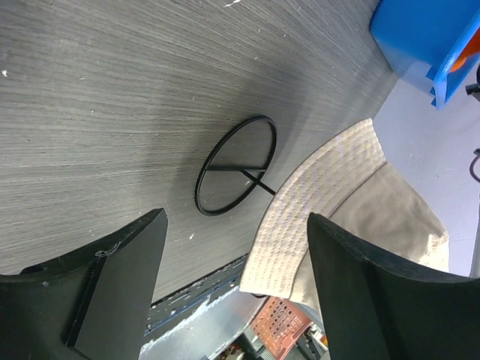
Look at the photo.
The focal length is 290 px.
Is the strip of image to the left of the blue bin at pixel (421, 35) narrower than the strip to its right? Answer: No
If you guide a person facing the camera toward the blue bin at pixel (421, 35) by clock directions, with 12 straight ahead, is it closer to 9 o'clock or 3 o'clock? Answer: 9 o'clock
Which side edge of the image, left or right, would the beige hat at pixel (346, 183) reach first if pushed sideways along the shortest route out? Answer: Right
